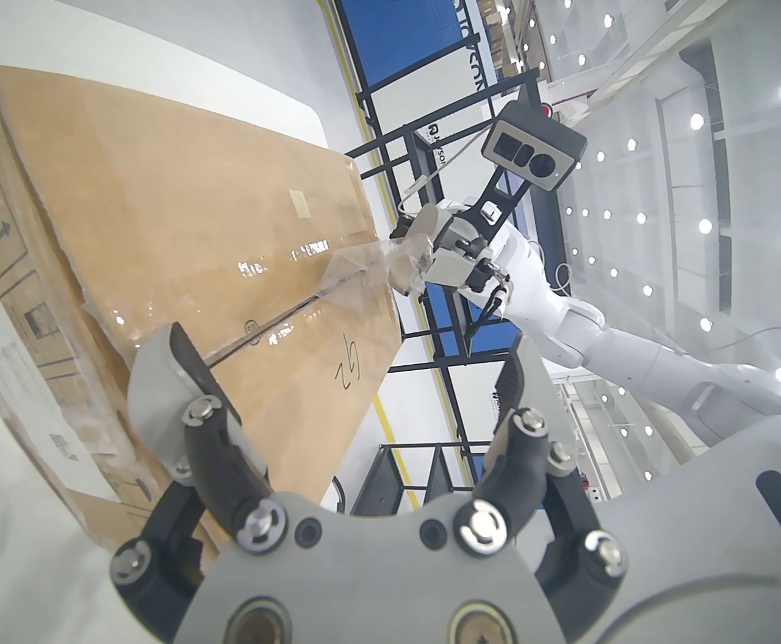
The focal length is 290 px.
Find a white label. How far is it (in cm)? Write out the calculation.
Location: (296, 195)
Opposite edges: (295, 190), (305, 217)
Apparent size = sqrt((305 - 295)^2 + (217 - 190)^2) = 29 px
True size ≈ 2.1 cm
Distance from the camera = focal length * true size / apparent size = 290 * 2.1 / 29 = 21.0 cm
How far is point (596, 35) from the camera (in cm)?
342.0
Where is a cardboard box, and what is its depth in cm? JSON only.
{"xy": [142, 211], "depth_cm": 11.0}
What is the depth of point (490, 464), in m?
0.08
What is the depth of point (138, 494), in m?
0.12
